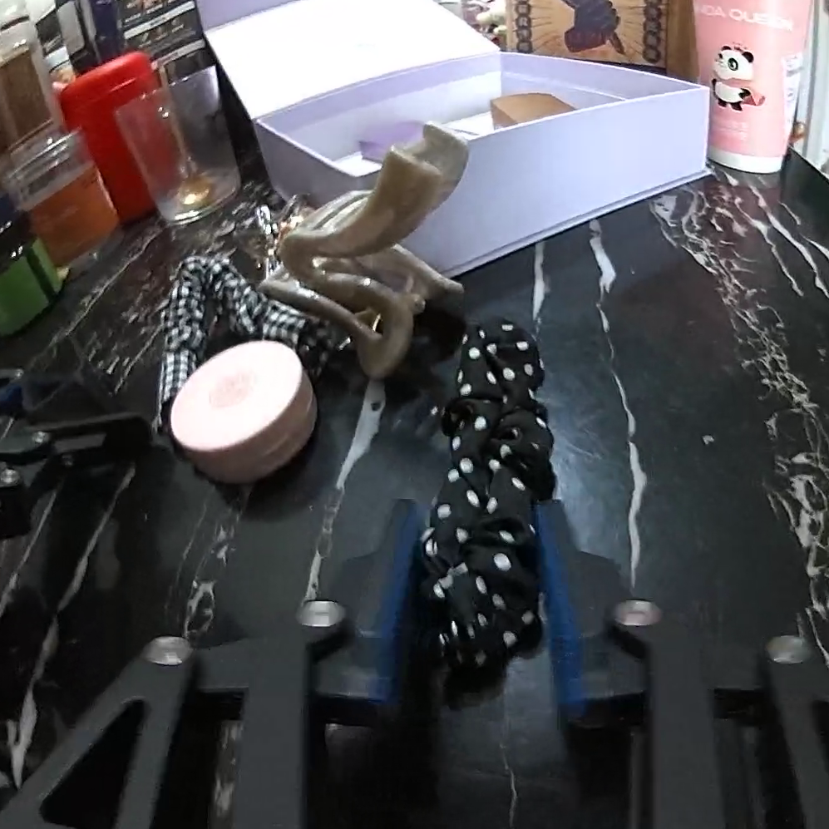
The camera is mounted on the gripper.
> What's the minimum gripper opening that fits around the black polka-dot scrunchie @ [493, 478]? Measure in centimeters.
2.5 centimeters wide.
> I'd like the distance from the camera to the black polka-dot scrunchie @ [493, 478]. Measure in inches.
Depth: 4.8 inches.
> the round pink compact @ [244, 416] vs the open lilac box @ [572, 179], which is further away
The open lilac box lies farther out.
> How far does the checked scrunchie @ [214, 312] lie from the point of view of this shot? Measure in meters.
Depth: 0.203 meters.
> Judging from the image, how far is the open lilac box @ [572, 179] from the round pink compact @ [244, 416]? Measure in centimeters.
The distance is about 17.8 centimeters.
